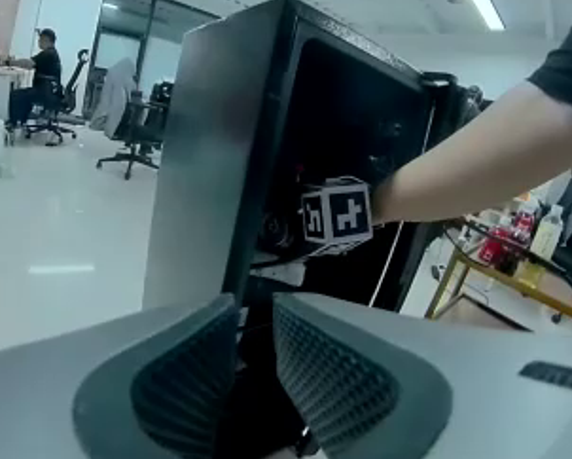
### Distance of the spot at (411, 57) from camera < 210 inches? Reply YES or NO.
YES

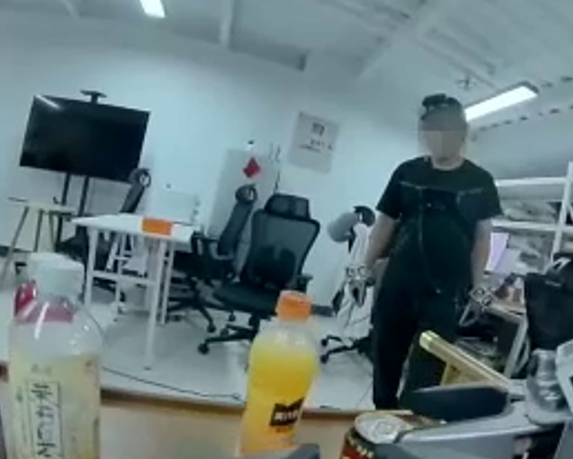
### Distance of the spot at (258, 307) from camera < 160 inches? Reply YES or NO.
YES

